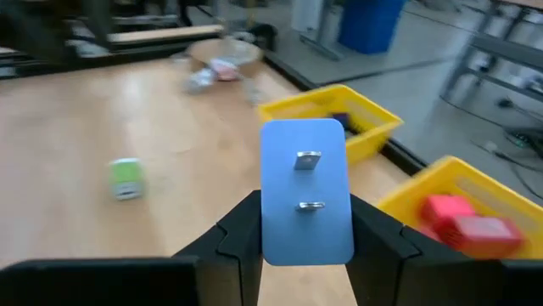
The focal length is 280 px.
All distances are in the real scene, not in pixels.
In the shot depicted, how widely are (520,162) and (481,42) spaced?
97.8 centimetres

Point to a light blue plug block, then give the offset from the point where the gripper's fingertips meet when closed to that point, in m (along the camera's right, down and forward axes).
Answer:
[305,187], offset (0.000, -0.008, -0.021)

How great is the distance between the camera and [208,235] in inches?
2.68

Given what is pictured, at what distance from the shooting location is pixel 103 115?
413mm

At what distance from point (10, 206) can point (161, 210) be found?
0.152 m

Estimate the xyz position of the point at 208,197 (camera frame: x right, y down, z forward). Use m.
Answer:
(-0.073, 0.049, 0.310)

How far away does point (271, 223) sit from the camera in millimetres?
85

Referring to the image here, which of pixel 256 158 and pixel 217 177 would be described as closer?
pixel 217 177

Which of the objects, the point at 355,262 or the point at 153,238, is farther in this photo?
the point at 153,238

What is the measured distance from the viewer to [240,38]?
1.890ft

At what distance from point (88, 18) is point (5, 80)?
0.389 m

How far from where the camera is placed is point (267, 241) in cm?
8.4

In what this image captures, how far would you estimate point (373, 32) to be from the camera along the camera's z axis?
2.907 metres

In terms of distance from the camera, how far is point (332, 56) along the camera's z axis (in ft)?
9.692

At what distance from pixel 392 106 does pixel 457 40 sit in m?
2.388

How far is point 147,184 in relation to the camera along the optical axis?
317mm

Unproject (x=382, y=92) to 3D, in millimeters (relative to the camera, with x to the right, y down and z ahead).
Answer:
(979, -556, 2449)

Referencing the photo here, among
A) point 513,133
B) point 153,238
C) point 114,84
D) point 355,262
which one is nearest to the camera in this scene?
point 355,262
